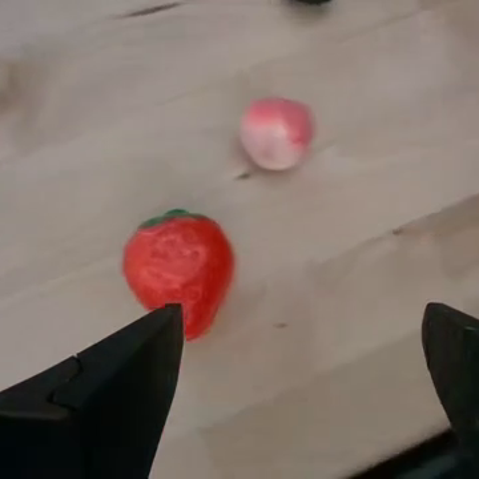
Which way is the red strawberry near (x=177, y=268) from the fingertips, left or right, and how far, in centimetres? left by 3.7 cm
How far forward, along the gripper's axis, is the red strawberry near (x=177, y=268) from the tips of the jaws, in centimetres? about 4.3 cm
